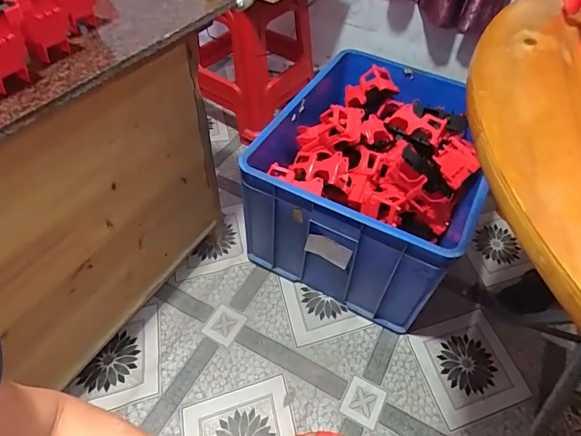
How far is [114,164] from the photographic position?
0.699m

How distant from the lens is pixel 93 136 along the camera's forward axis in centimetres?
62.0

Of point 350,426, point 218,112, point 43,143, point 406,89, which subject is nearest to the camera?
point 43,143

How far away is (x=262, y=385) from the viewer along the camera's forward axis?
0.895 metres

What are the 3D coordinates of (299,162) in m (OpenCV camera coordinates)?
(0.022, -0.140, 1.018)

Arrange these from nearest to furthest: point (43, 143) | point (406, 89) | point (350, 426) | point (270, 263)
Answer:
point (43, 143)
point (350, 426)
point (270, 263)
point (406, 89)

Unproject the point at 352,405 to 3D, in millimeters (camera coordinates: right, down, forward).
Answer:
(133, 405, 869)

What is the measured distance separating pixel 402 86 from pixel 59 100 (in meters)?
0.943

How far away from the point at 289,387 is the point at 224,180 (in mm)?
713

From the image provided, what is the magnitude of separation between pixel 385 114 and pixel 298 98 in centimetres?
29.4

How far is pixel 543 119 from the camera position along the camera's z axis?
353 millimetres

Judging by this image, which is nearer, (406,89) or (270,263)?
(270,263)

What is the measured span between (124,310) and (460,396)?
0.755 m

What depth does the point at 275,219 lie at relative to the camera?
92.3 cm

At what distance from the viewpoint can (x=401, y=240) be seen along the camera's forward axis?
0.751m

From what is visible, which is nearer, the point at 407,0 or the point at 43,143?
the point at 43,143

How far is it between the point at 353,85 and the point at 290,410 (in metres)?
0.902

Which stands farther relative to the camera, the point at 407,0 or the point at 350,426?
the point at 407,0

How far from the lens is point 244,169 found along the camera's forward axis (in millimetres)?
846

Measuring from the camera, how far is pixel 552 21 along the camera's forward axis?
0.512 metres

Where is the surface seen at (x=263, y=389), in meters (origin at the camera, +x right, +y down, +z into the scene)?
(-0.060, 0.378, 0.889)

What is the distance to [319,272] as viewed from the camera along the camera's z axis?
1004mm

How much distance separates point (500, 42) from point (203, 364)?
2.712 ft
